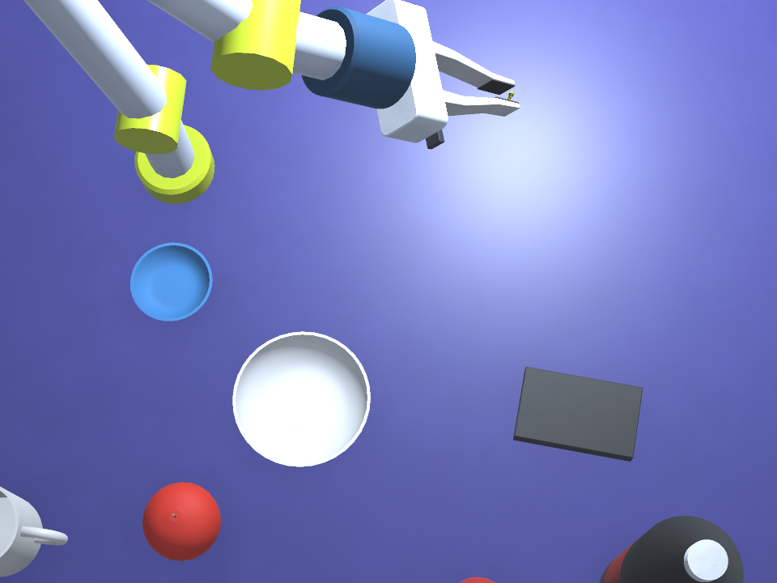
**I need the length of the box. (Unit: metres) Just the number.**
0.12

**Would the bowl at x=171, y=282 go between two walls 0.05 metres apart? Return a boolean.**
false

**Tell me how far into the scene the box sits, measured from the camera. (Unit: metres) Just the number.**
1.34

**How wide must the gripper open to fit around the box? (Unit: metres) Just the number.**
0.07

**Where along the depth axis is the bottle, counting from the camera? (Unit: metres) Just the number.**
1.04

